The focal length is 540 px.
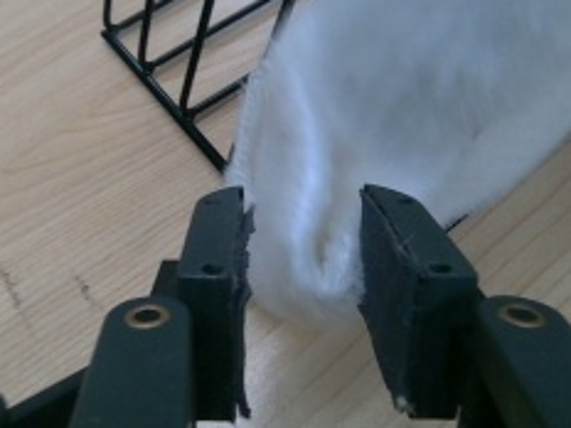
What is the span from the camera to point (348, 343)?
16.7 centimetres

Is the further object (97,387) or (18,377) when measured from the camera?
(18,377)

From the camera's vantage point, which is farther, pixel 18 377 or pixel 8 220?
pixel 8 220

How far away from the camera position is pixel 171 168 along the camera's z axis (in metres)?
0.198

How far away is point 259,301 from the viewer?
0.168 m

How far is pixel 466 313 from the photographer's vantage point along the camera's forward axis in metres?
0.079

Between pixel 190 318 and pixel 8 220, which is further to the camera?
pixel 8 220

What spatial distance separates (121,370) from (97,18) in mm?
217

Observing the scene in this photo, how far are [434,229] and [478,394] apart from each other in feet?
0.087

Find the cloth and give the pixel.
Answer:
(318, 239)

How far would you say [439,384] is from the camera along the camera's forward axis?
8.3 centimetres

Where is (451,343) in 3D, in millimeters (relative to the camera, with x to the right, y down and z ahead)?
(24, 19, 81)

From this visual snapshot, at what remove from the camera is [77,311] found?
173mm

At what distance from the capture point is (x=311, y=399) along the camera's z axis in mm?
159

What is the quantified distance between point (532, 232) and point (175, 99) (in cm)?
13.9

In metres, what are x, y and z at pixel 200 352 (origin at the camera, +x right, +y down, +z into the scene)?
(-0.013, 0.021, 0.080)

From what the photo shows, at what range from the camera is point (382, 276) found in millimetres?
94

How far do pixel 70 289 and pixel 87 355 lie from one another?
0.080 ft
